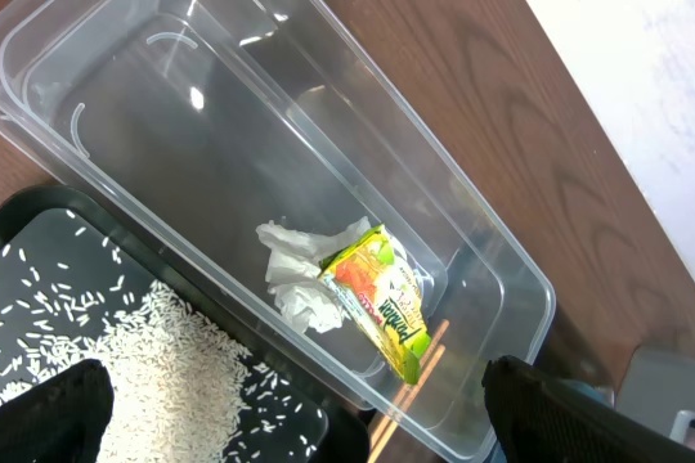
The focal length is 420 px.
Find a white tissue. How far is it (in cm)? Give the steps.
Location: (310, 310)
Opposite edges: (313, 234), (317, 329)
Span in the image = √((317 - 313)² + (329 - 234)²) = 95 px
True span ≈ 6.3 cm
Depth = focal length × true span / span in the image = 420 × 6.3 / 95 = 27.9 cm
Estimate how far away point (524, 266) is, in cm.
27.1
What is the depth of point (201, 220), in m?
0.271
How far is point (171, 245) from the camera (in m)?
0.256
